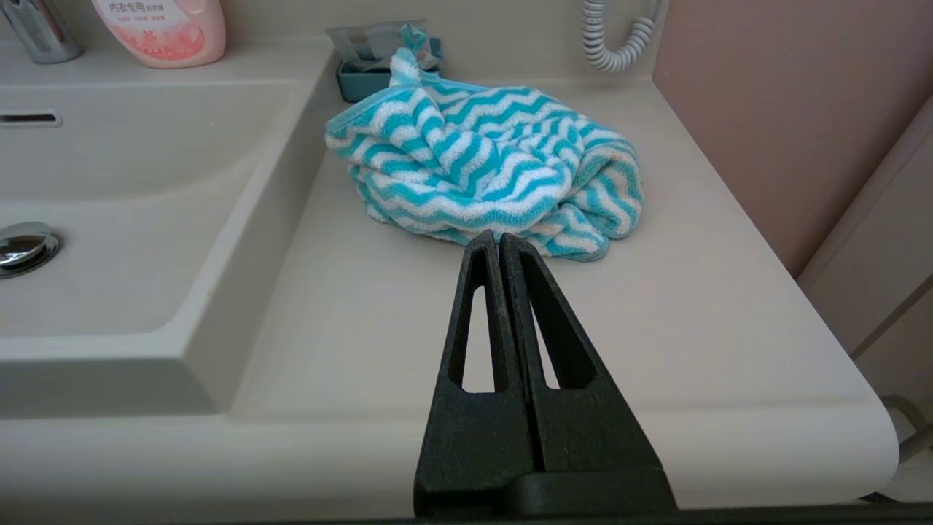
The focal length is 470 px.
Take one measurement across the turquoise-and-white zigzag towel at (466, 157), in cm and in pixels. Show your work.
Real span ≈ 23.4 cm
Edges: (336, 117), (640, 212)
Apparent span = √((640 - 336)² + (212 - 117)²) = 318 px
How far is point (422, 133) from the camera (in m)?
0.303
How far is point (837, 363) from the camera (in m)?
0.282
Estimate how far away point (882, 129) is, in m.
0.597
